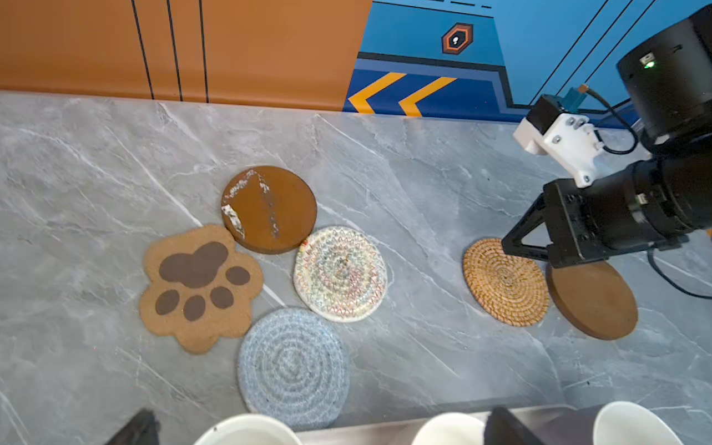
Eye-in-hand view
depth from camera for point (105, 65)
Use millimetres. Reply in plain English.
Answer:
445 millimetres from the camera.
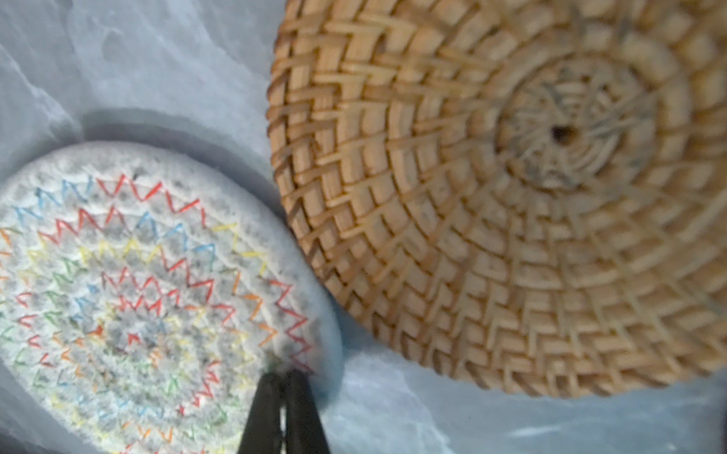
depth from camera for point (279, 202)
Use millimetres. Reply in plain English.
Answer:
84 millimetres from the camera.
